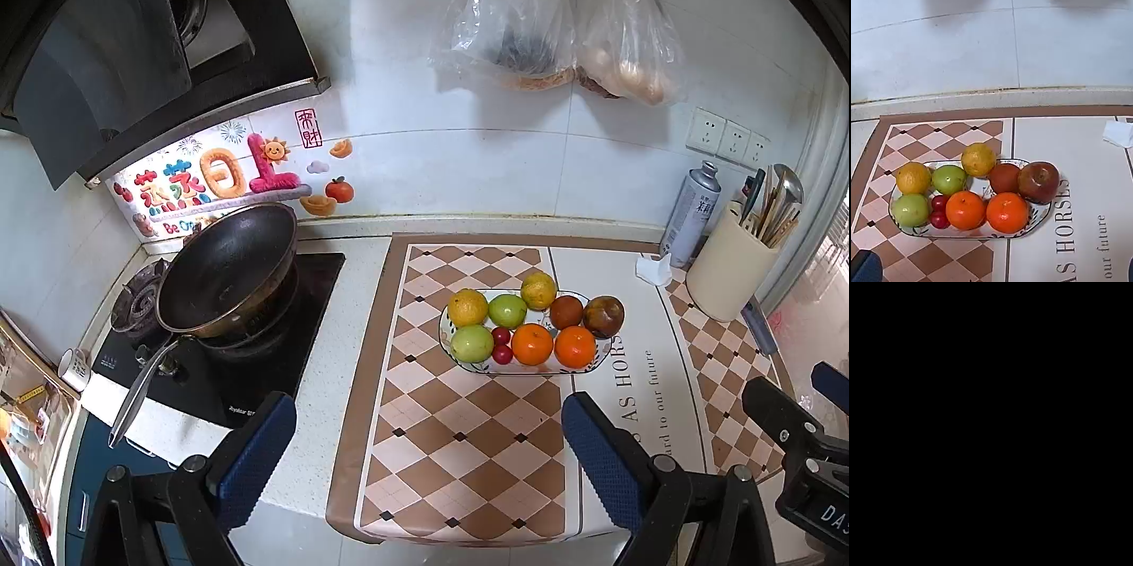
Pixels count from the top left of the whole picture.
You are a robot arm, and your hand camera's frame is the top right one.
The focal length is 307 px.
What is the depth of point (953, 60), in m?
0.612
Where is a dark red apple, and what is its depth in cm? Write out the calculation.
Location: (1039, 181)
Edge pixels: (1032, 202), (1043, 161)
Size in the image = √((1043 − 1032)² + (202 − 161)²) = 42 px
Real size ≈ 6.3 cm
Depth = focal length × real size / size in the image = 307 × 6.3 / 42 = 46.0 cm
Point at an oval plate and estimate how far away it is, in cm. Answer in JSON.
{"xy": [1037, 216], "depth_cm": 47.6}
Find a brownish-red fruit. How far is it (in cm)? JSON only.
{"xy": [1005, 177], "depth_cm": 48.9}
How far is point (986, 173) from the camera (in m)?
0.513
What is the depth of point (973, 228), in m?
0.481
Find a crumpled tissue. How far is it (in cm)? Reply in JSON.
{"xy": [1122, 132], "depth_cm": 59.4}
